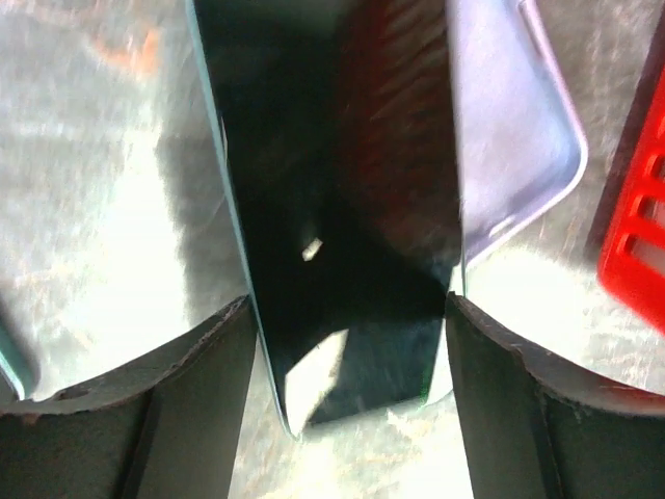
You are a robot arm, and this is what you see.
How far is the spot at column 34, row 353 from me, looking through this camera?
[A] 22.1 inches [B] 6.0 inches [C] 42.2 inches [D] 11.5 inches
[B] 6.0 inches
Is the spot at column 395, row 440 less than 20 inches out from the lens?
[A] No [B] Yes
[B] Yes
Estimate, in the real 3D scene, the distance from the spot at column 365, row 61 to the spot at column 573, row 334.
[A] 15.6 inches [B] 5.9 inches [C] 3.7 inches [D] 9.6 inches
[B] 5.9 inches
